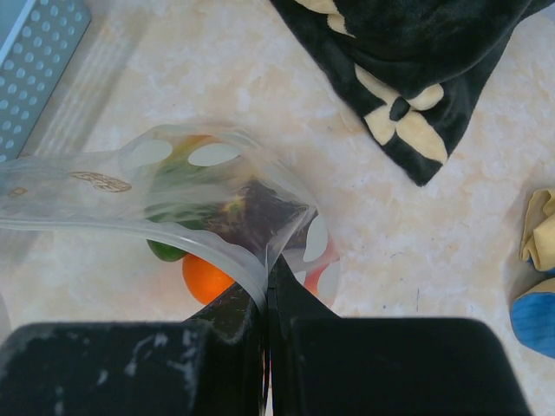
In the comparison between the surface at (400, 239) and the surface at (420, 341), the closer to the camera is the surface at (420, 341).
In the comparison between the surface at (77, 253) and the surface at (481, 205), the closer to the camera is the surface at (77, 253).
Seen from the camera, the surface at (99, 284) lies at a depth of 0.331 meters.
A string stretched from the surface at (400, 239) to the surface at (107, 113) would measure 0.332 meters.
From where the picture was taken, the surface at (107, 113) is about 0.337 meters away.
